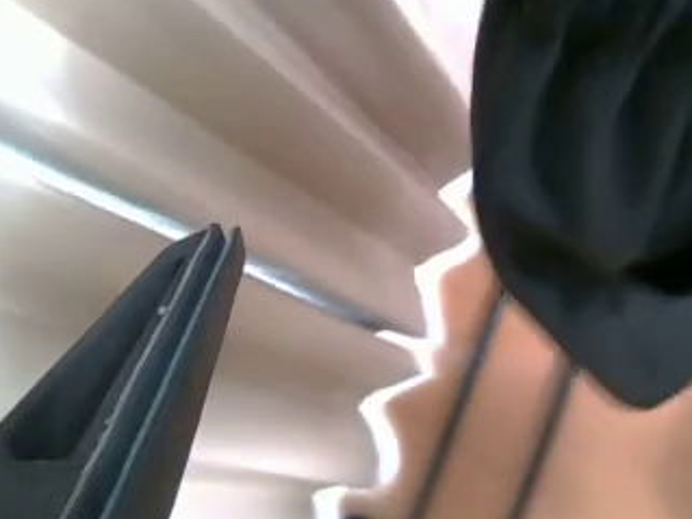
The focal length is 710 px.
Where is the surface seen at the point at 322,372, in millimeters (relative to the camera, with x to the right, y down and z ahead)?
(-29, 169, 1067)

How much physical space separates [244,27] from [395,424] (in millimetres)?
806

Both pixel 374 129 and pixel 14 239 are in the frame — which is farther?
pixel 374 129

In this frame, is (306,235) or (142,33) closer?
(142,33)

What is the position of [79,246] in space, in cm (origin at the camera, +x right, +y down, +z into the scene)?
(-23.2, -1.1, 66.7)

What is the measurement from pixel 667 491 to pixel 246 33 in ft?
2.974

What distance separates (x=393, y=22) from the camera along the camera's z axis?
0.953 m

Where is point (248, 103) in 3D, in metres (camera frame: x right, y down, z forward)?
(-0.100, -0.169, 0.791)

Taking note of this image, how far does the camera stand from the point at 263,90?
80.2 cm

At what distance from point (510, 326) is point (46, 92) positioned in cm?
88.2

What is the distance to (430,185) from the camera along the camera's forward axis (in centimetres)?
118.9

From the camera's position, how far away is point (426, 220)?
1.218 meters

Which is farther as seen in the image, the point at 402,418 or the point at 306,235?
the point at 402,418

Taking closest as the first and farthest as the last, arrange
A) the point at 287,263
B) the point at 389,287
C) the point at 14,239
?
the point at 14,239
the point at 287,263
the point at 389,287

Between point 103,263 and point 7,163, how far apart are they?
0.425 feet

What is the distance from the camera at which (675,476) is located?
104.8 cm

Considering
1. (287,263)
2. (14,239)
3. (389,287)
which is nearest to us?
(14,239)

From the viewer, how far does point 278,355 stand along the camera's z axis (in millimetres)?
959

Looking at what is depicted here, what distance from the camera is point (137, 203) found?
2.320ft

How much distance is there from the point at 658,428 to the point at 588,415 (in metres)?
0.114

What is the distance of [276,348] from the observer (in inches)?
37.36

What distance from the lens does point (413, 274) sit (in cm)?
126.6

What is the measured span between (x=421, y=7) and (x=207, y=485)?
70.4 cm
